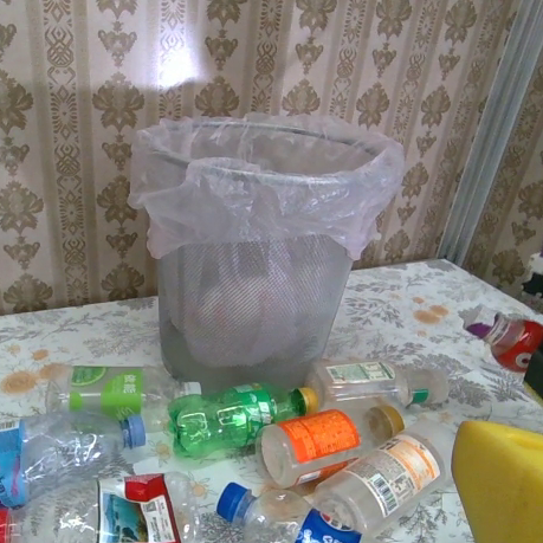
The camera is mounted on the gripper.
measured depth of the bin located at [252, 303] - 46.6 centimetres
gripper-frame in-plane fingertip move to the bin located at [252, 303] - Right: 4.1 centimetres, down: 15.3 centimetres
